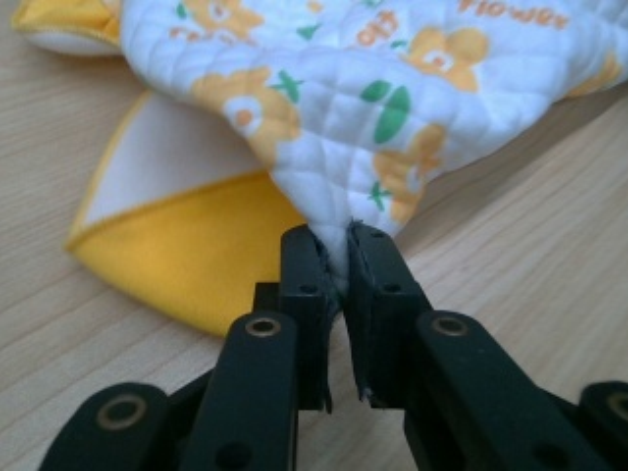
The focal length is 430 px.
(1) How far would I have to move to get from the surface at (477,269) to the surface at (466,26) in a straight line?
Solution: 7.0 centimetres
(2) Looking at this photo, is the surface at (183,152) or the surface at (265,277) farther from where the picture was taken?
Solution: The surface at (183,152)
(3) please estimate depth for the surface at (236,26)
Solution: 13.1 centimetres
(4) Camera-wise, the surface at (126,177) or the surface at (316,242), which is closer?
Solution: The surface at (316,242)
(5) Can you tell me whether the surface at (477,269) or the surface at (466,26) is closer to the camera?
Solution: The surface at (466,26)
